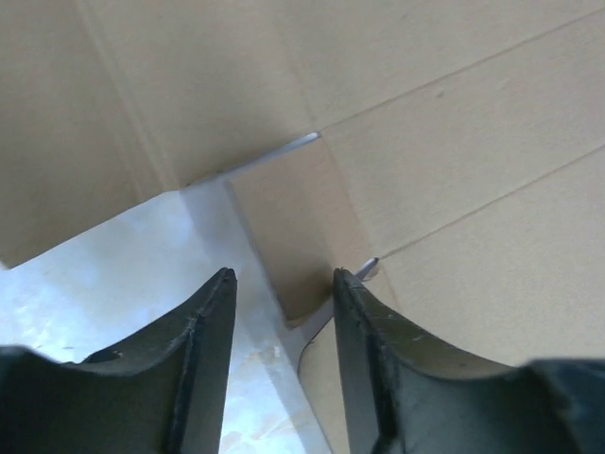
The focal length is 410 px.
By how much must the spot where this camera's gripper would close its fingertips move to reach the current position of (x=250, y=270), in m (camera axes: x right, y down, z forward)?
(-0.014, -0.002, 0.016)

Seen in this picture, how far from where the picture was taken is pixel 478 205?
189mm

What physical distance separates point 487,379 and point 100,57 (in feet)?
0.514

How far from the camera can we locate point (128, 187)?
147mm

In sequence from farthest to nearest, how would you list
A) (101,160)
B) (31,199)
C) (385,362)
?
1. (101,160)
2. (31,199)
3. (385,362)

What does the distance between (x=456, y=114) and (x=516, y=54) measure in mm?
41

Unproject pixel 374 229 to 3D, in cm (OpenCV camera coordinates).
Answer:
(3.1, 0.1, 17.7)

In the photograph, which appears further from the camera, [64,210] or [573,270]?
[573,270]

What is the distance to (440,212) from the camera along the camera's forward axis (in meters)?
0.184

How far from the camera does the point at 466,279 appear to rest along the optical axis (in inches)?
7.52

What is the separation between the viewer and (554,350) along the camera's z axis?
20.8cm

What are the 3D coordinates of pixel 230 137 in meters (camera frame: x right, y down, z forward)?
(-0.028, -0.035, 0.158)

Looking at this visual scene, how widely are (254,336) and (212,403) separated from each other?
74 millimetres

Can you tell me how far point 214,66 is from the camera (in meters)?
0.154

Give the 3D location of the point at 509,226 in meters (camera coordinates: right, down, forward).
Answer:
(0.096, 0.000, 0.194)

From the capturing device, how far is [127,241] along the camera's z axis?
0.498 feet

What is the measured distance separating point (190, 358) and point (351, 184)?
114mm

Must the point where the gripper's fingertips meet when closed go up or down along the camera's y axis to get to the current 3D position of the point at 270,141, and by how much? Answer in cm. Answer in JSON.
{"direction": "up", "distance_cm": 5.3}

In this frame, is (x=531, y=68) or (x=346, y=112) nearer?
(x=346, y=112)

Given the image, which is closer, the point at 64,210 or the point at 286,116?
the point at 64,210

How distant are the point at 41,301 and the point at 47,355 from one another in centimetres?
2.1

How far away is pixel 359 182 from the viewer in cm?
17.4

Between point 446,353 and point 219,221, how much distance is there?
10.5 cm

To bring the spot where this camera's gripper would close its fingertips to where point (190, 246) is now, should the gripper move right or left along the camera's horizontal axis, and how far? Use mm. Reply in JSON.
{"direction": "left", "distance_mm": 37}

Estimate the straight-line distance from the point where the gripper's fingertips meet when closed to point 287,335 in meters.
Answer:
0.035

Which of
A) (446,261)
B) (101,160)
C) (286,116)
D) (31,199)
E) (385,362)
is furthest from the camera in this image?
(446,261)

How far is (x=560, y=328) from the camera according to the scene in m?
0.208
